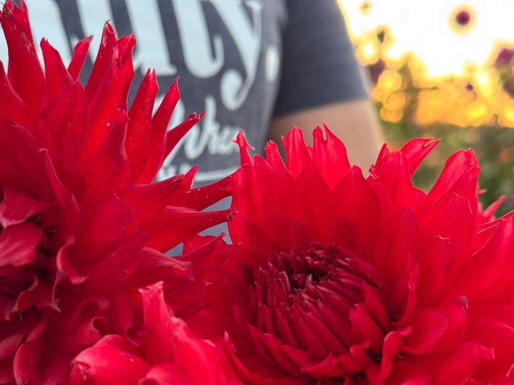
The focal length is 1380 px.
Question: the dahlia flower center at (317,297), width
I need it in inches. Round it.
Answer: 2 in

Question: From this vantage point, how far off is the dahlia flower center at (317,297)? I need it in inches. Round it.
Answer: 19 in

